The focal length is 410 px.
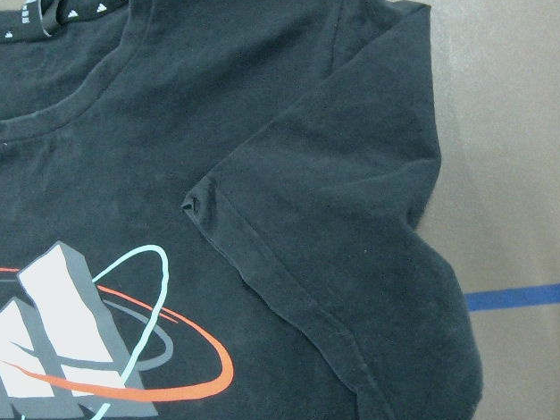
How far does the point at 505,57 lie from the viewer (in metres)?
0.228

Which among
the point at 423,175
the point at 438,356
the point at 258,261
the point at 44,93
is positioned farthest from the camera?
the point at 44,93

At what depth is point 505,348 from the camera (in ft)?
0.701

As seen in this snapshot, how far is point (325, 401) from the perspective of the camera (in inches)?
9.07

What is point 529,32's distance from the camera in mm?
227

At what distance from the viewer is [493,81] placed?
228 mm

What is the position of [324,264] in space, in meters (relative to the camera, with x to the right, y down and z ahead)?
(0.024, 0.029, 0.219)

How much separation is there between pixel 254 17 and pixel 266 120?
66 millimetres

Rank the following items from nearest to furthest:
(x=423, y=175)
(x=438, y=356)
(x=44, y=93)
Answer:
1. (x=438, y=356)
2. (x=423, y=175)
3. (x=44, y=93)

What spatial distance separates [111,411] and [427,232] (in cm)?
22.2

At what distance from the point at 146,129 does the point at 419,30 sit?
176 mm

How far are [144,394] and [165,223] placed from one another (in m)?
0.106

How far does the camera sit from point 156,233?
0.860 ft

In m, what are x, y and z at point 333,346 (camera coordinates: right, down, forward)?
(0.029, 0.073, 0.222)

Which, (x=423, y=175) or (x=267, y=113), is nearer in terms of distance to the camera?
(x=423, y=175)

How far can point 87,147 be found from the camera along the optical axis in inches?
10.86

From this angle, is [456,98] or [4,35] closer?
[456,98]

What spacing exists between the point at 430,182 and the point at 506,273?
0.062 m

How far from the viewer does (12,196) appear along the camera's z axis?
0.286 metres

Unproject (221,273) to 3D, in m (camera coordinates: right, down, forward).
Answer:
(-0.035, 0.039, 0.251)

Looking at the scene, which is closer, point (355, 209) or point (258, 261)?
point (355, 209)

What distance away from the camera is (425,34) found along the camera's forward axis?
0.231m

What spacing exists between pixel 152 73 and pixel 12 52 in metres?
0.117
